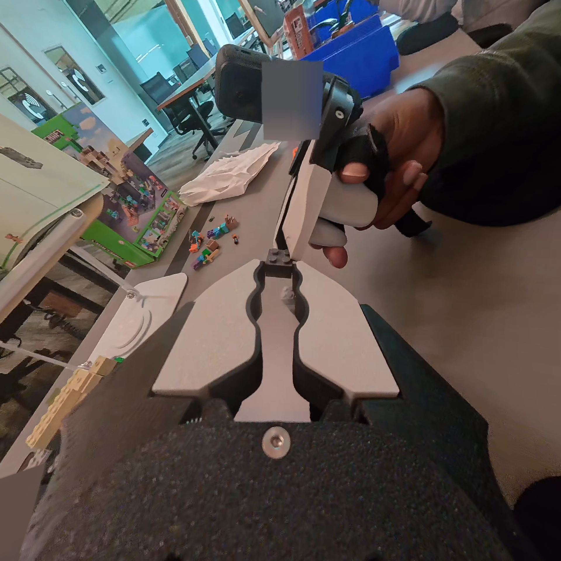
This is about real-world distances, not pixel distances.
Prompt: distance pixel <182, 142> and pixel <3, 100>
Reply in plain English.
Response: In the real scene, pixel <182, 142> and pixel <3, 100> are separated by 238.9 cm, point to point.

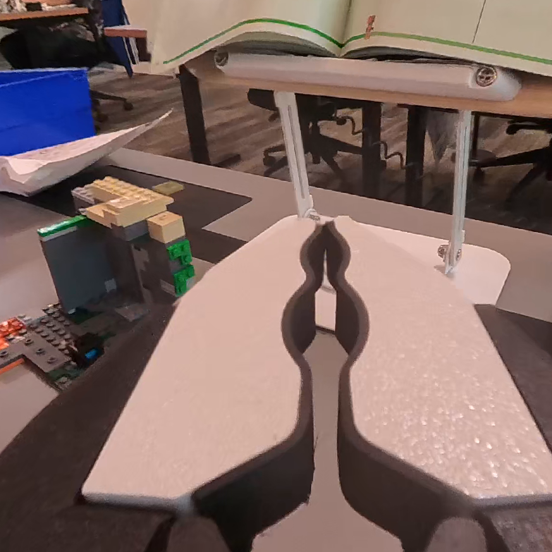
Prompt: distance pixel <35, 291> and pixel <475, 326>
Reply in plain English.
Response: In the real scene, pixel <35, 291> and pixel <475, 326> are separated by 42.2 cm, point to point.

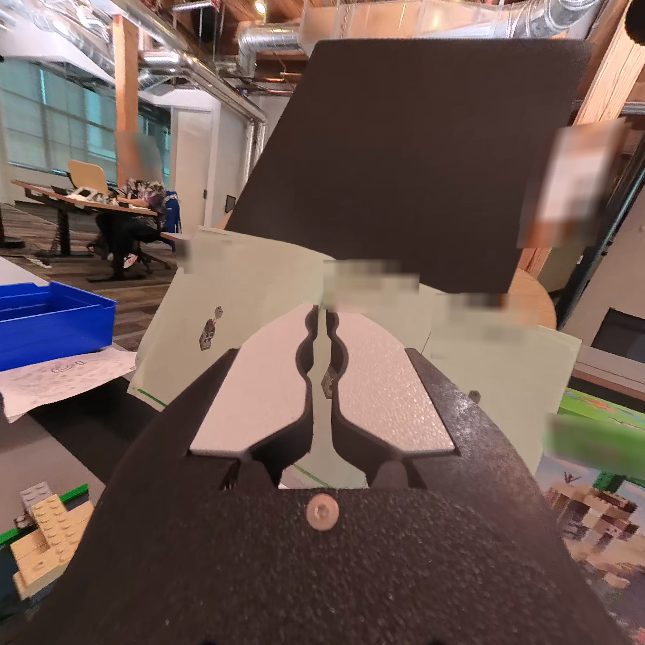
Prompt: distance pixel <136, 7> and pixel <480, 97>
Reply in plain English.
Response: In the real scene, pixel <136, 7> and pixel <480, 97> are separated by 451.0 cm, point to point.

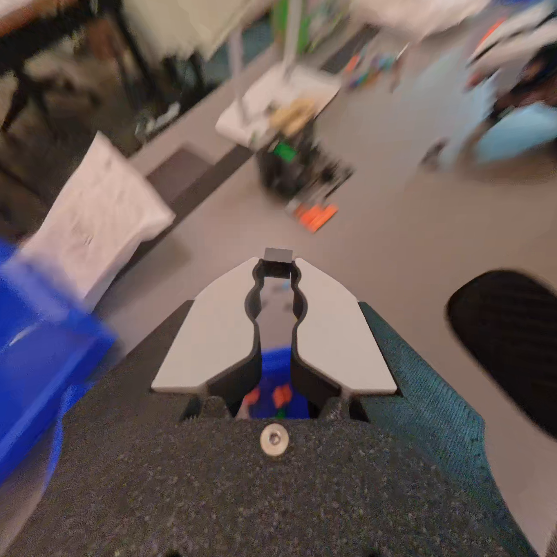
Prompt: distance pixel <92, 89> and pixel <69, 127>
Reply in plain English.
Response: In the real scene, pixel <92, 89> and pixel <69, 127> are separated by 42.1 cm, point to point.

